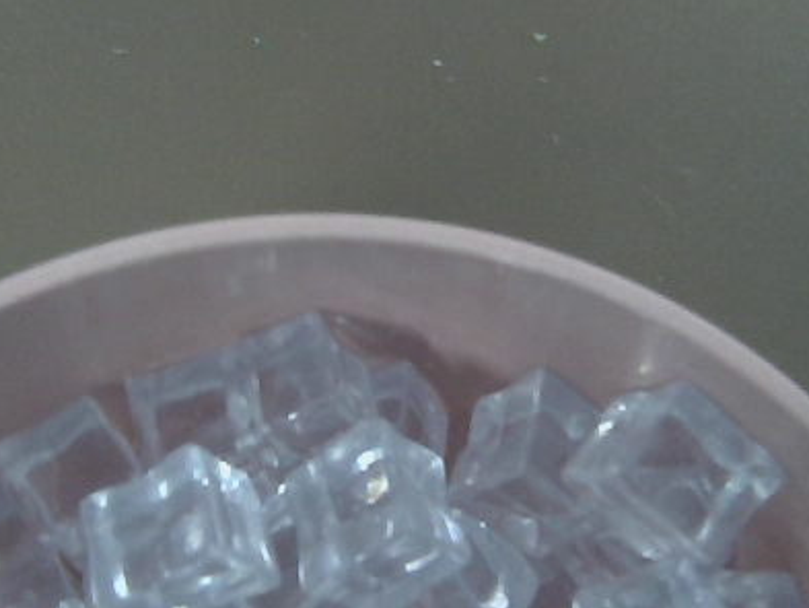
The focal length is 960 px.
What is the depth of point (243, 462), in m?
0.18
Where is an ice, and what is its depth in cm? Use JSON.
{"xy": [173, 538], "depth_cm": 16.8}
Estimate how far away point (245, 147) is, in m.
0.22
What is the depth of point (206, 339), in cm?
18.9
